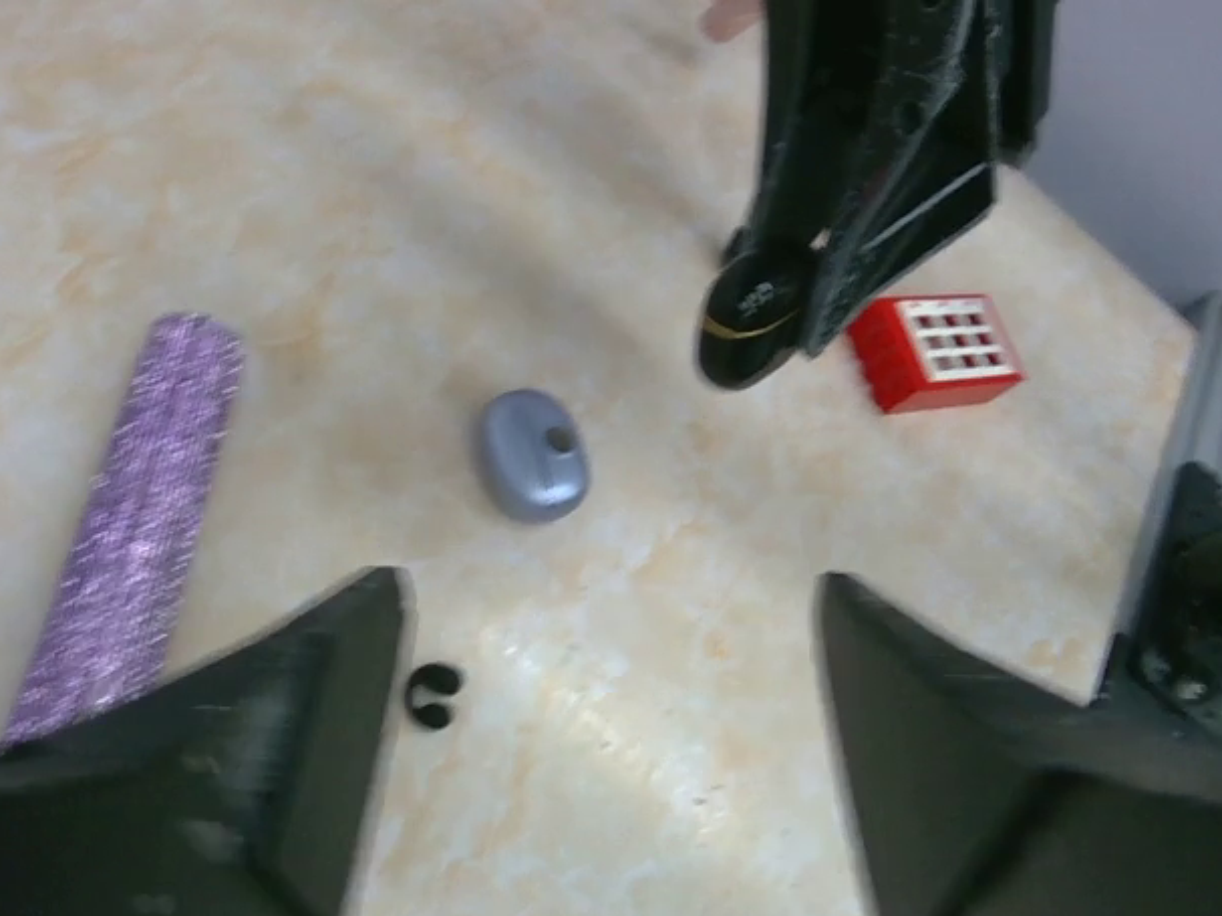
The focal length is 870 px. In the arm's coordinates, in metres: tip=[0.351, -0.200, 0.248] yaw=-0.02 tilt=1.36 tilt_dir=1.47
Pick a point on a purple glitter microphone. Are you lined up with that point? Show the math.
Purple glitter microphone: at (129, 534)
Going straight down, the gripper lands at: (403, 782)
Gap right in the image ≈ -0.109 m
Gap up in the image ≈ 0.071 m
Image right, in the arm's axes = (cos(yaw), sin(yaw)) = (cos(-0.02), sin(-0.02)) = (1.000, -0.020)
Image up, in the arm's axes = (-sin(yaw), cos(yaw)) = (0.020, 1.000)
Move = gap right × image right + gap up × image up = -0.109 × (1.000, -0.020) + 0.071 × (0.020, 1.000) = (-0.108, 0.073) m
Goal = tip + move = (0.351, -0.200) + (-0.108, 0.073) = (0.243, -0.127) m
Length of the move = √((-0.108)² + 0.073²) = 0.130 m
Lined up (within 0.02 m)? 0.130 ≥ 0.02, so no
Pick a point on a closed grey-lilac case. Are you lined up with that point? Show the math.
Closed grey-lilac case: at (532, 455)
Going straight down, the gripper lands at: (403, 782)
Gap right in the image ≈ 0.039 m
Gap up in the image ≈ 0.139 m
Image right, in the arm's axes = (cos(yaw), sin(yaw)) = (cos(-0.02), sin(-0.02)) = (1.000, -0.020)
Image up, in the arm's axes = (-sin(yaw), cos(yaw)) = (0.020, 1.000)
Move = gap right × image right + gap up × image up = 0.039 × (1.000, -0.020) + 0.139 × (0.020, 1.000) = (0.042, 0.138) m
Goal = tip + move = (0.351, -0.200) + (0.042, 0.138) = (0.393, -0.062) m
Length of the move = √(0.042² + 0.138²) = 0.144 m
Lined up (within 0.02 m)? 0.144 ≥ 0.02, so no
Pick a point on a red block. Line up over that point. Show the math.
Red block: at (941, 349)
Going straight down, the gripper lands at: (403, 782)
Gap right in the image ≈ 0.287 m
Gap up in the image ≈ 0.259 m
Image right, in the arm's axes = (cos(yaw), sin(yaw)) = (cos(-0.02), sin(-0.02)) = (1.000, -0.020)
Image up, in the arm's axes = (-sin(yaw), cos(yaw)) = (0.020, 1.000)
Move = gap right × image right + gap up × image up = 0.287 × (1.000, -0.020) + 0.259 × (0.020, 1.000) = (0.292, 0.253) m
Goal = tip + move = (0.351, -0.200) + (0.292, 0.253) = (0.643, 0.053) m
Length of the move = √(0.292² + 0.253²) = 0.386 m
Lined up already (within 0.02 m)? 0.386 ≥ 0.02, so no
